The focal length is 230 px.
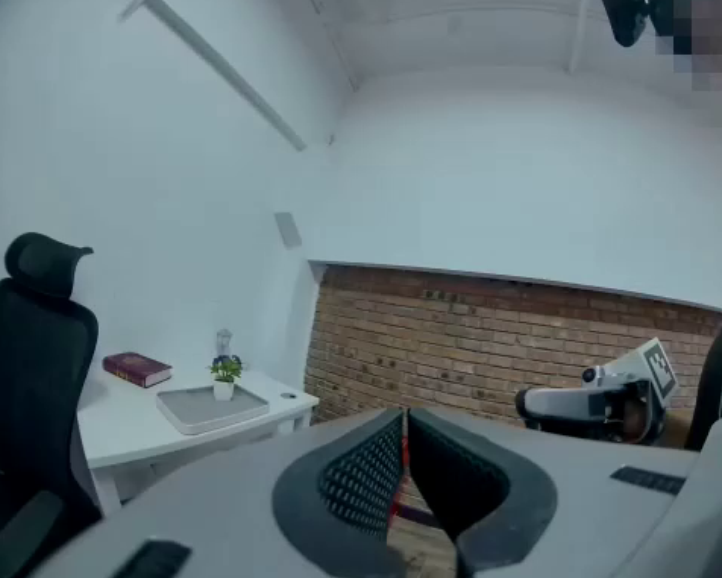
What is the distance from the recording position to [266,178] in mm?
1196

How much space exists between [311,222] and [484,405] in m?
1.387

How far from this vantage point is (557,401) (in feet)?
0.428

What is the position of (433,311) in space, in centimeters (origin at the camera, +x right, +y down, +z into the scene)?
(36.6, 11.7, 112.2)

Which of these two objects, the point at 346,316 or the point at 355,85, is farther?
the point at 355,85

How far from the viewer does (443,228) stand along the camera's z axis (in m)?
1.036

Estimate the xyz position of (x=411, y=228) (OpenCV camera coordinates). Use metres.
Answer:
(0.249, -0.308, 1.108)

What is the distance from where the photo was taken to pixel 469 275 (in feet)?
3.261

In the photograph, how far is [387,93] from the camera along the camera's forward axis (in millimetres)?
1419

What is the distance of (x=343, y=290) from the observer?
1.391 metres

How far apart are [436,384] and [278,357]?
870 millimetres

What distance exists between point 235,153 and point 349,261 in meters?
0.805

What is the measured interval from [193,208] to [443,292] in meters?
1.236

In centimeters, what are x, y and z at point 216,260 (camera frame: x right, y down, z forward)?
(-69.1, -13.8, 102.9)

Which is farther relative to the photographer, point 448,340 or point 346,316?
point 346,316

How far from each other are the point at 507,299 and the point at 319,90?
1.763m

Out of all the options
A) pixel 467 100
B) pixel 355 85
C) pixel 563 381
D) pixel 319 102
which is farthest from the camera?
pixel 355 85

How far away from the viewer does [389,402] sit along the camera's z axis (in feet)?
3.691

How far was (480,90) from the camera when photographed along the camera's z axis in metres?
1.096

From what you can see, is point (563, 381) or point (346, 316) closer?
point (563, 381)

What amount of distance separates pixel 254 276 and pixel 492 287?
4.093ft

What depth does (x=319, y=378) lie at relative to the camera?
1.344 m

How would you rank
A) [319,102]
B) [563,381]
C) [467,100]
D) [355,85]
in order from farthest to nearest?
[355,85] → [319,102] → [467,100] → [563,381]
